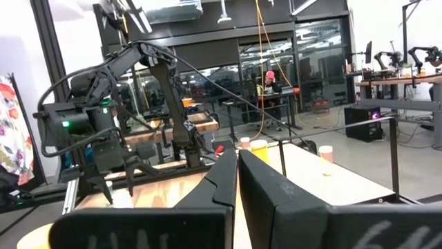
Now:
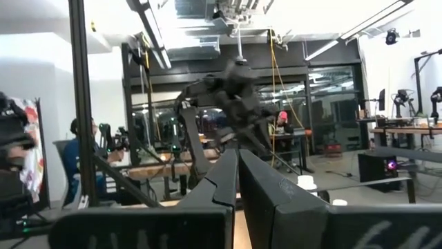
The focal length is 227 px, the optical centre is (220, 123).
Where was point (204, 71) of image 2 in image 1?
[187, 34]
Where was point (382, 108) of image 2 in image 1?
[369, 61]
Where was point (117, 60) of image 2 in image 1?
[92, 26]
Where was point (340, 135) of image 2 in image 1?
[327, 92]
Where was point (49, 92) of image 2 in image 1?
[22, 66]
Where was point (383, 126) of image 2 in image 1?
[369, 78]
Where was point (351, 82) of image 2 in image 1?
[338, 37]
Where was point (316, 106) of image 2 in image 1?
[304, 63]
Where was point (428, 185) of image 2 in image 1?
[407, 132]
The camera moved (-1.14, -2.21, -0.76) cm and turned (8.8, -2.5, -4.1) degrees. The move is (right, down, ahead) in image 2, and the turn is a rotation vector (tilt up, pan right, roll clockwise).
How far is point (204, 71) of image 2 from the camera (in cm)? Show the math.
Match in image 1: (187, 34)
Lens distortion: small
Corrected for the turn = (187, 34) rotated by (-8.8, 2.5, 4.1) degrees = (203, 71)
Parallax in x = 203 - 204 = -1 px, too small to triangulate
Depth ~ 497.6 cm
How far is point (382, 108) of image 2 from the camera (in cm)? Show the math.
Match in image 1: (369, 61)
Lens distortion: small
Corrected for the turn = (369, 61) rotated by (-8.8, 2.5, 4.1) degrees = (382, 107)
Parallax in y = 107 - 108 = -1 px, too small to triangulate
Depth ~ 342.2 cm
